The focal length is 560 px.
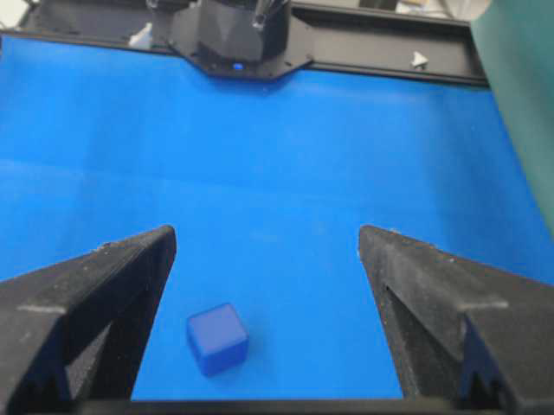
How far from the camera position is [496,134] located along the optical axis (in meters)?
0.735

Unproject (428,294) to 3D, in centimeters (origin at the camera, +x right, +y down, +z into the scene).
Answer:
(2.9, 1.5, 10.3)

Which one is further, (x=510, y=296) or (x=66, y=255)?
(x=66, y=255)

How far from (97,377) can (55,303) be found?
33mm

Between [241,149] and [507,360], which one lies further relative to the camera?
[241,149]

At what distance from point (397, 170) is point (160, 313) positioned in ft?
1.075

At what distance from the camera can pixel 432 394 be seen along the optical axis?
0.115 m

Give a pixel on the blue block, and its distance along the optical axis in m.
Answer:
(217,338), 0.446 m

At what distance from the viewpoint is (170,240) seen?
15.0 cm

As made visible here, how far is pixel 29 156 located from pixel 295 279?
1.050 ft

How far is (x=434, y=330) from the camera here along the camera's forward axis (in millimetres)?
102

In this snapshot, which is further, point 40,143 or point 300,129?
point 300,129

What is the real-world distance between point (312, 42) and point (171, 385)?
1.755 feet

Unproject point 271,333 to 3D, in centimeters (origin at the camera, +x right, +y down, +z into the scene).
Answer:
(-0.2, 10.5, 49.9)

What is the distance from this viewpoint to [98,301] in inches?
4.05

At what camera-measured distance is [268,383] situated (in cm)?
46.7

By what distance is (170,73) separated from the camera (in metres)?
0.743

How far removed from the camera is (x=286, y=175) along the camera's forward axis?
0.638 m
